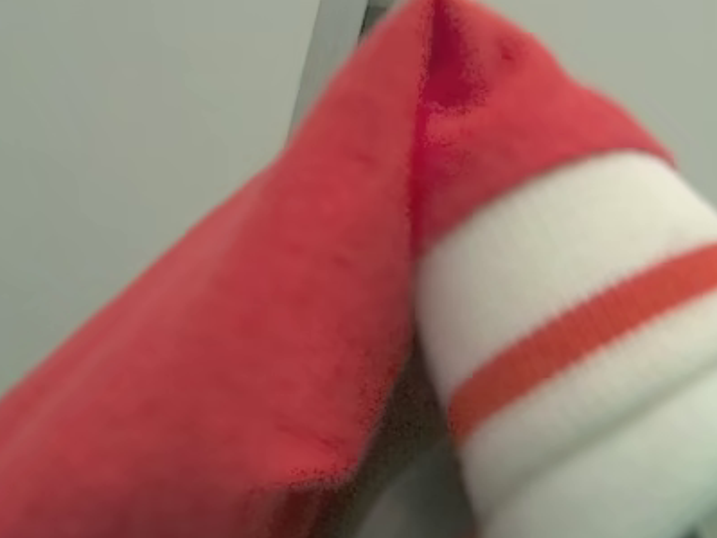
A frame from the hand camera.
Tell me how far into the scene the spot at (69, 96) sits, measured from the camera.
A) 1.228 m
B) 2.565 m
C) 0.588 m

C)

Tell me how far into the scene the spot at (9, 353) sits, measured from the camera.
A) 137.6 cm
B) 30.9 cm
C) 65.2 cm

C)

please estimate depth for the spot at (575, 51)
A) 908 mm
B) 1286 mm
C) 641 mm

C)

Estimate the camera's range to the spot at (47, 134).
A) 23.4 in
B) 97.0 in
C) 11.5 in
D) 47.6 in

A)

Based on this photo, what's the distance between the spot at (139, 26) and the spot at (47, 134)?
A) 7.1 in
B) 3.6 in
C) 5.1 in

B)

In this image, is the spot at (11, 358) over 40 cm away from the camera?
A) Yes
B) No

A)

